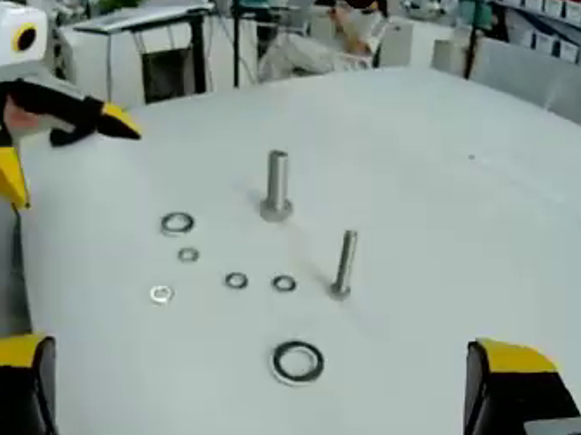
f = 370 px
depth from camera for the spot at pixel 11,231 -> 30.3 cm
Ranking the spot at pixel 422,298 and the spot at pixel 332,194 by distance from the camera, which comes out farther? -> the spot at pixel 332,194
From this vantage point, how far off is the spot at pixel 283,342? -> 24.5 cm
